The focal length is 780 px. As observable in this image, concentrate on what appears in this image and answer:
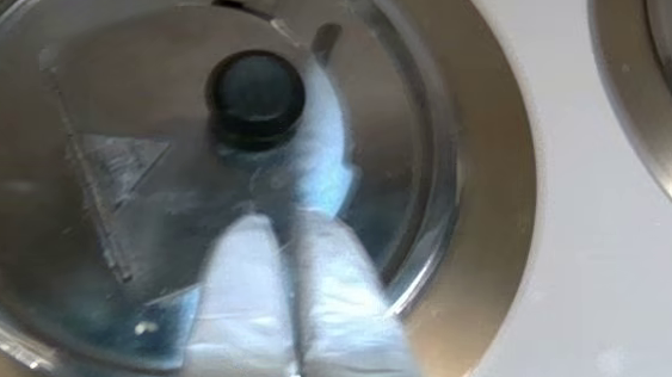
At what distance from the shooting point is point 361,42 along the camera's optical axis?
1.257 ft

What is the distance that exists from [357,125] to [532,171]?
0.083 m

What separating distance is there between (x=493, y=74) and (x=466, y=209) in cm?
7.2

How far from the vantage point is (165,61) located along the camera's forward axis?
1.185 feet

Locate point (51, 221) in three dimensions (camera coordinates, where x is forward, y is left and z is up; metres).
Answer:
(0.318, 0.121, -0.013)

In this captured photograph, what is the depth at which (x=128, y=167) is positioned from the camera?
336 mm

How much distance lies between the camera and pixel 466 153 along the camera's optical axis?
370 mm

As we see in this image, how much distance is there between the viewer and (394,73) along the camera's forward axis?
379 millimetres

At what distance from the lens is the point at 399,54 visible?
384 mm

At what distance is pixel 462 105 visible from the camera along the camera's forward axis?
380mm

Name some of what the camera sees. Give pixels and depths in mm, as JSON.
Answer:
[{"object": "black knob", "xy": [258, 96], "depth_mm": 340}]

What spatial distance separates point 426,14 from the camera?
15.64 inches

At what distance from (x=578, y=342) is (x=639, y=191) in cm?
8.0

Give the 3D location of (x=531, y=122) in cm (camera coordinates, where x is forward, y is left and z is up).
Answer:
(38.9, -9.0, 3.0)

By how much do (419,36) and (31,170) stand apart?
0.192 meters
